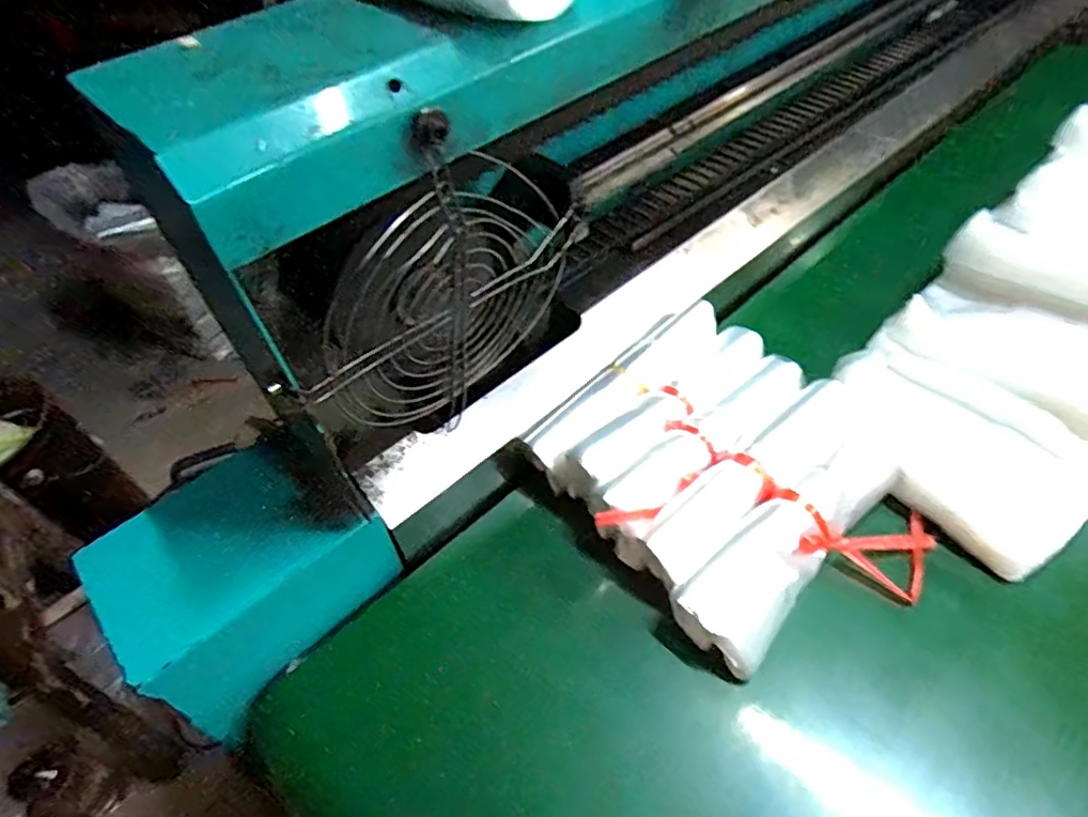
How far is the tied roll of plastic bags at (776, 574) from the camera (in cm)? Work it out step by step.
Endpoints: (864, 433), (703, 650)
Real size ≈ 19.2 cm
Size in the image = √((864 − 703)² + (650 − 433)²) = 270 px
Focal length ≈ 620 px
Depth = focal length × real size ÷ size in the image = 620 × 19.2 ÷ 270 = 44.1 cm
